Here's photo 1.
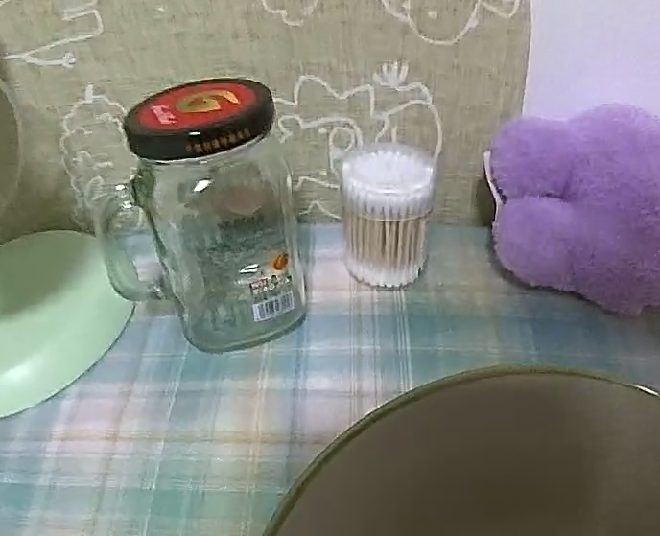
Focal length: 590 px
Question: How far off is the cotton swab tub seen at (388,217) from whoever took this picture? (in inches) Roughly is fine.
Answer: Maybe 13 inches.

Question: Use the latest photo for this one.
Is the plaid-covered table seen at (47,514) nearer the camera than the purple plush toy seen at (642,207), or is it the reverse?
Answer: The plaid-covered table, by the look of it.

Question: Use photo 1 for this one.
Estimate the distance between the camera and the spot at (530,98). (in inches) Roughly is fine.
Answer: The camera is 15 inches from the spot at (530,98).

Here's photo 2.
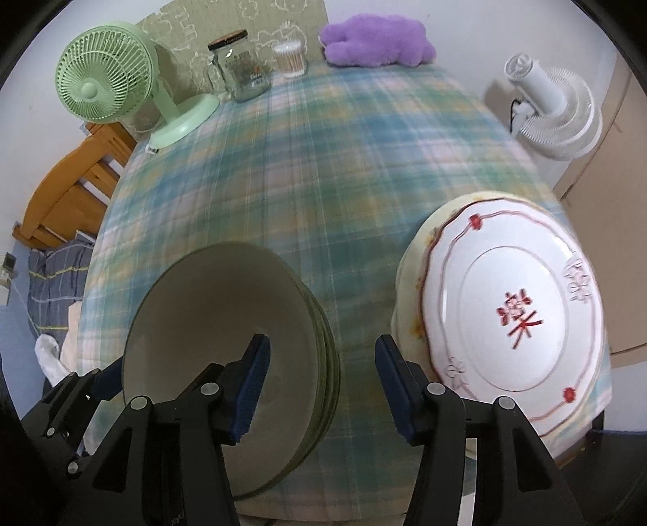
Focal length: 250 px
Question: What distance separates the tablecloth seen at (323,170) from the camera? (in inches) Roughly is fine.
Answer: Its depth is about 10 inches.

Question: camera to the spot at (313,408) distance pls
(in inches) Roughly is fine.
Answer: 3 inches.

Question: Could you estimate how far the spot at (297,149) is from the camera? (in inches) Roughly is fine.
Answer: 11 inches, roughly.

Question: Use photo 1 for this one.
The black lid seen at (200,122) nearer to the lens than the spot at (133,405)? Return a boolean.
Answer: true

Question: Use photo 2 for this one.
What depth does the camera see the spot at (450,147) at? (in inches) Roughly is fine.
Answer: It's 10 inches away.

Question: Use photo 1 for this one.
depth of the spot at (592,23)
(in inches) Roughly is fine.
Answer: Roughly 13 inches.

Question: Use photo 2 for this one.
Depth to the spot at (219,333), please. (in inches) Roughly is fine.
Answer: 6 inches.

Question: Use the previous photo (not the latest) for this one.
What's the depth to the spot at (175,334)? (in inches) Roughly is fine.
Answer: The depth is 14 inches.

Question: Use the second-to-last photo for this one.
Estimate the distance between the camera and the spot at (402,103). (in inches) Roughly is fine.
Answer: The camera is 15 inches from the spot at (402,103).

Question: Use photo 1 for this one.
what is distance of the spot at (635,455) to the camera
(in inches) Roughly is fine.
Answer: 5 inches, roughly.

